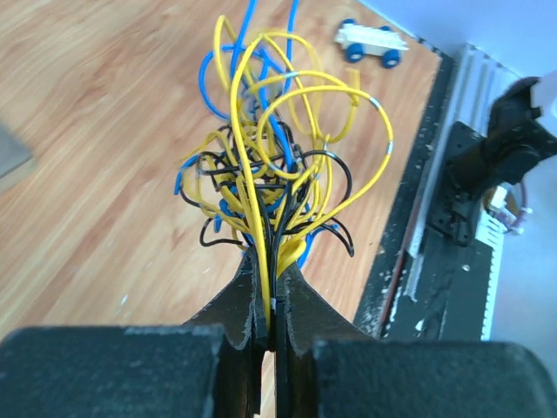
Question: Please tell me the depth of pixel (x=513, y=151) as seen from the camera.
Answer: 41.5 centimetres

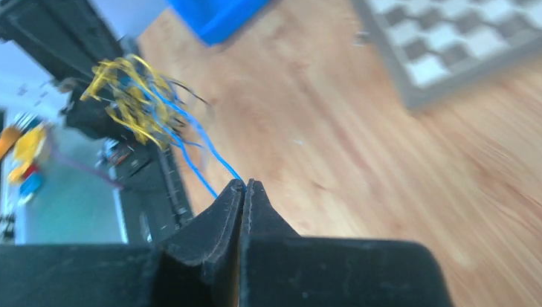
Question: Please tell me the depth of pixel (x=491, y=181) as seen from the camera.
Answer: 34.2 centimetres

